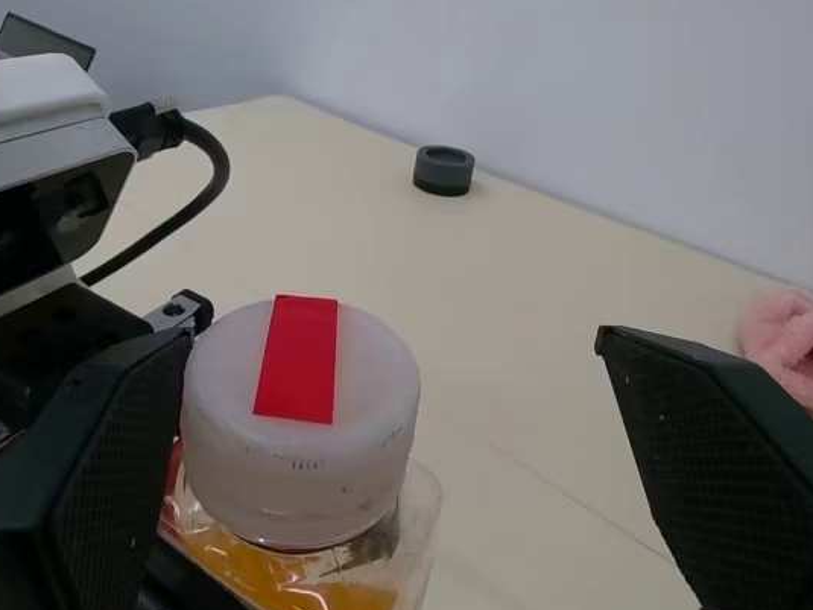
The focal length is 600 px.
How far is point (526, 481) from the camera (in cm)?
30.7
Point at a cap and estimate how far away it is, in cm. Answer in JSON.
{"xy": [291, 486], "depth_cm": 8.7}
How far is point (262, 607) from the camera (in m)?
0.101
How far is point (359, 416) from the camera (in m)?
0.090
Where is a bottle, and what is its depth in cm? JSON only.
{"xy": [307, 516], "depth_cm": 9.1}
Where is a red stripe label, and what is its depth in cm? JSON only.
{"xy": [298, 376], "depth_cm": 9.5}
